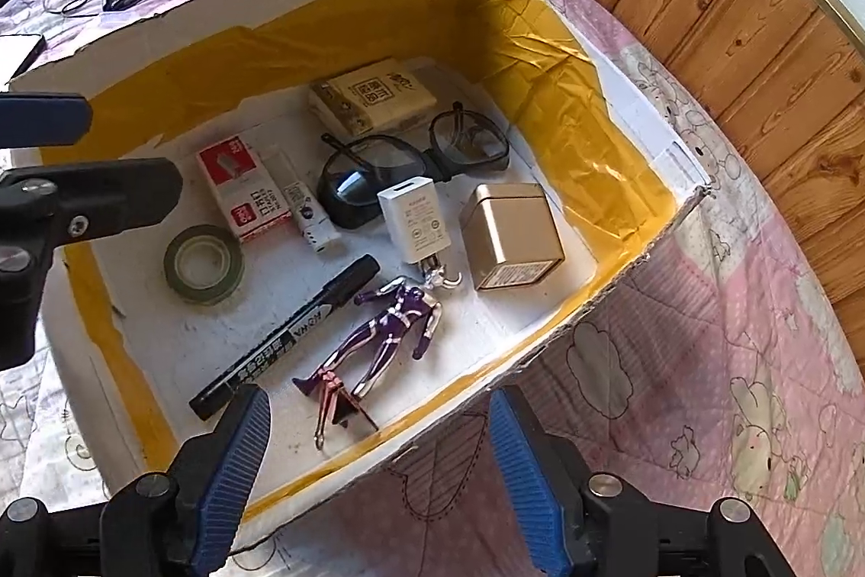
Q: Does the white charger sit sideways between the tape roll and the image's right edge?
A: Yes.
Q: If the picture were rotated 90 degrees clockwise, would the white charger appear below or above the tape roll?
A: Below.
